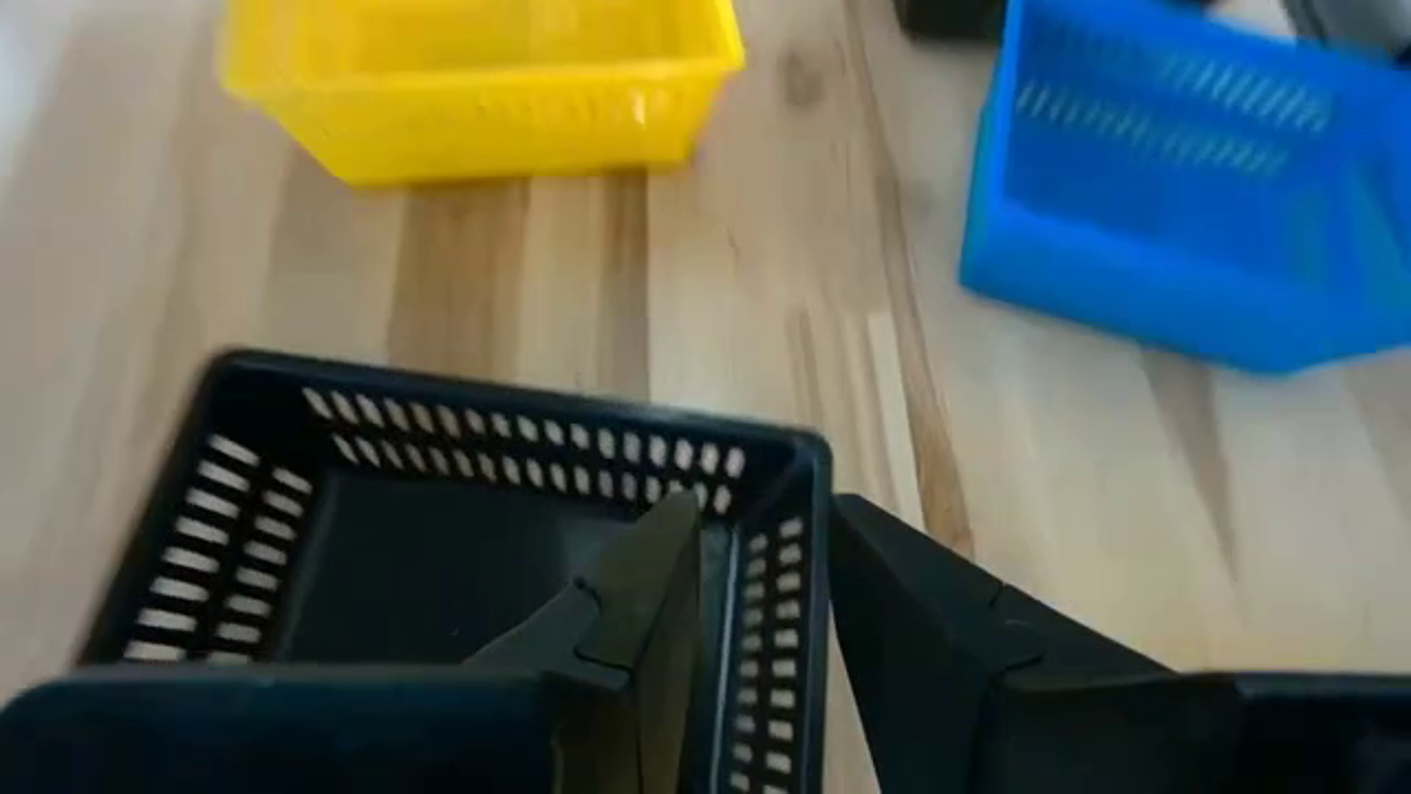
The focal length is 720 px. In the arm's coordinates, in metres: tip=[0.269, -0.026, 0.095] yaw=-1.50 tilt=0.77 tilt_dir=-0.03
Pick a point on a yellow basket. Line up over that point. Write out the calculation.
Yellow basket: at (424, 89)
Where the gripper would land: (711, 619)
Error right in the picture ≈ -0.091 m
Error up in the picture ≈ 0.144 m
Picture right, in the arm's axes = (cos(yaw), sin(yaw)) = (cos(-1.50), sin(-1.50)) = (0.071, -0.997)
Picture up, in the arm's axes = (-sin(yaw), cos(yaw)) = (0.997, 0.071)
Move = error right × picture right + error up × picture up = -0.091 × (0.071, -0.997) + 0.144 × (0.997, 0.071) = (0.137, 0.101) m
Target = tip + move = (0.269, -0.026) + (0.137, 0.101) = (0.406, 0.075) m
Length of the move = √(0.137² + 0.101²) = 0.170 m
Lined up before moving (within 0.02 m)? 0.170 ≥ 0.02, so no
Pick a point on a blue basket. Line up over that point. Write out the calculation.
Blue basket: at (1187, 221)
Where the gripper would land: (711, 619)
Error right in the picture ≈ 0.203 m
Error up in the picture ≈ 0.165 m
Picture right, in the arm's axes = (cos(yaw), sin(yaw)) = (cos(-1.50), sin(-1.50)) = (0.071, -0.997)
Picture up, in the arm's axes = (-sin(yaw), cos(yaw)) = (0.997, 0.071)
Move = error right × picture right + error up × picture up = 0.203 × (0.071, -0.997) + 0.165 × (0.997, 0.071) = (0.179, -0.191) m
Target = tip + move = (0.269, -0.026) + (0.179, -0.191) = (0.448, -0.217) m
Length of the move = √(0.179² + (-0.191)²) = 0.262 m
Lined up before moving (within 0.02 m)? 0.262 ≥ 0.02, so no
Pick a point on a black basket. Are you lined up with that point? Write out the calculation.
Black basket: at (384, 506)
Where the gripper would land: (711, 619)
Error right in the picture ≈ -0.101 m
Error up in the picture ≈ 0.032 m
Picture right, in the arm's axes = (cos(yaw), sin(yaw)) = (cos(-1.50), sin(-1.50)) = (0.071, -0.997)
Picture up, in the arm's axes = (-sin(yaw), cos(yaw)) = (0.997, 0.071)
Move = error right × picture right + error up × picture up = -0.101 × (0.071, -0.997) + 0.032 × (0.997, 0.071) = (0.025, 0.103) m
Target = tip + move = (0.269, -0.026) + (0.025, 0.103) = (0.294, 0.077) m
Length of the move = √(0.025² + 0.103²) = 0.106 m
Lined up (within 0.02 m)? 0.106 ≥ 0.02, so no
